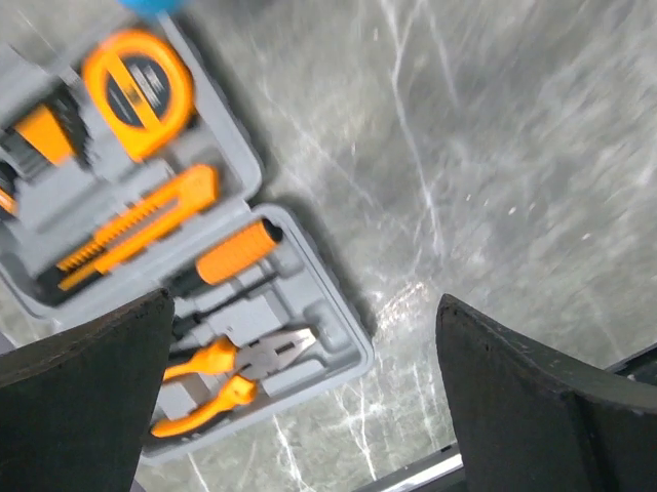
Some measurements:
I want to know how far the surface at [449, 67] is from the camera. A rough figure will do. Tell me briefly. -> Estimated at 0.24 meters.
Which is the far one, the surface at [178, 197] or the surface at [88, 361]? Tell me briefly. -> The surface at [178, 197], I'd say.
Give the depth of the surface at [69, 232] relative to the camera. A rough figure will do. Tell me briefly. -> The surface at [69, 232] sits about 0.30 meters away.
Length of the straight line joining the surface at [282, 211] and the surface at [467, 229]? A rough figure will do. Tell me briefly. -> About 0.11 meters apart.
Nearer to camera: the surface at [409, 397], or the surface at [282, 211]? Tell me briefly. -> The surface at [282, 211] is the nearer one.
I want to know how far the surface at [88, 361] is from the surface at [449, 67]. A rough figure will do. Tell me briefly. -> Best guess: 0.23 meters.
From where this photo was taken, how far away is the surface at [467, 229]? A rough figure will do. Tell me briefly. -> About 0.26 meters from the camera.
